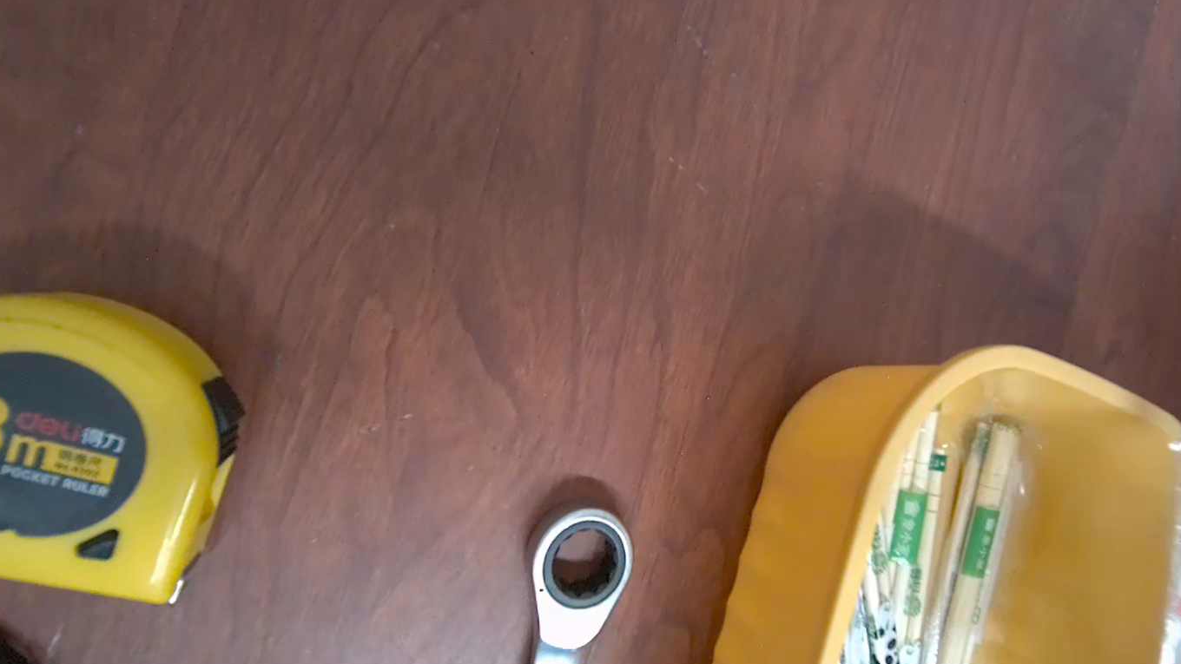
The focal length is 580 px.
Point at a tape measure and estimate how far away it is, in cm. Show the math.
Position in the image: (40, 420)
Opposite edges: (12, 578), (58, 295)
Size in pixels = √((58 - 12)² + (578 - 295)²) = 287 px
Actual size ≈ 5.4 cm
Depth = focal length · actual size / size in pixels = 580 · 5.4 / 287 = 10.9 cm
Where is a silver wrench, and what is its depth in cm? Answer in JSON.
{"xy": [572, 605], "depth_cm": 17.5}
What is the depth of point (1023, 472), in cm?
24.6
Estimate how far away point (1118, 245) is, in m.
0.276
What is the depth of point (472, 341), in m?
0.167
